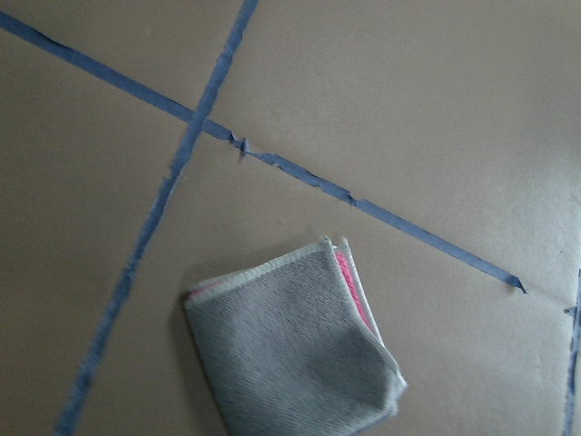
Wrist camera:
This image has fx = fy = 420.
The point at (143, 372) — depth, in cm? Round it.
around 26 centimeters

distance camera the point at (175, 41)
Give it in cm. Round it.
around 30 centimeters

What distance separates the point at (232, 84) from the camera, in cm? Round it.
around 31 centimeters

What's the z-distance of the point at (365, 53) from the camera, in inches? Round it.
around 14 inches

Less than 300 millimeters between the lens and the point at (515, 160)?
no

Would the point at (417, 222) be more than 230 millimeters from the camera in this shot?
yes

